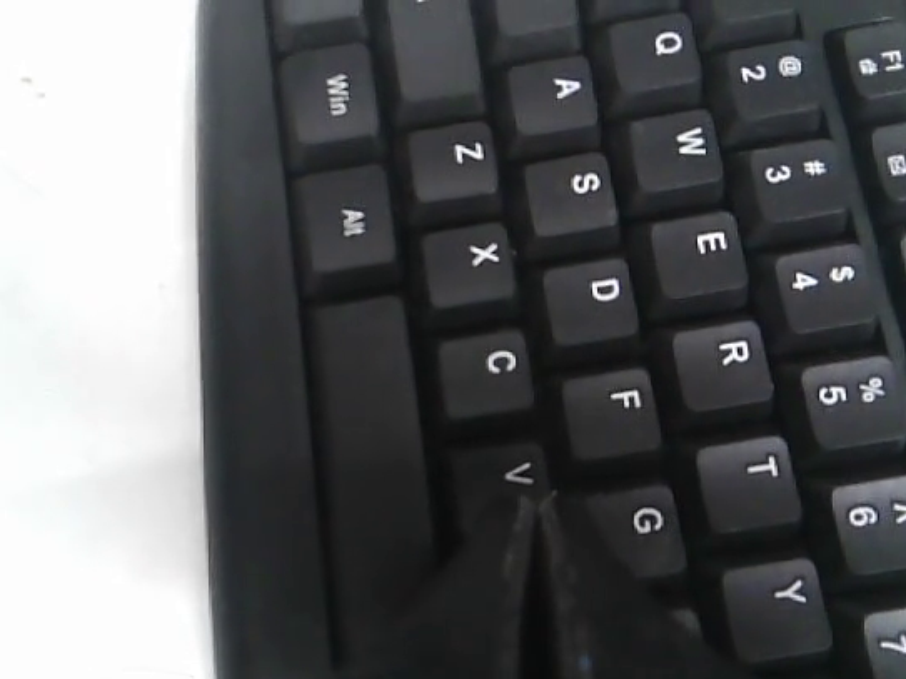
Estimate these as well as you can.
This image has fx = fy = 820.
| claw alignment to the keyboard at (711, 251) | 0.03 m to the right and 0.04 m up |
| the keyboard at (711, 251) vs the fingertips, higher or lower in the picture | higher |
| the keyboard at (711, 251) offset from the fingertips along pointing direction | 0.03 m |
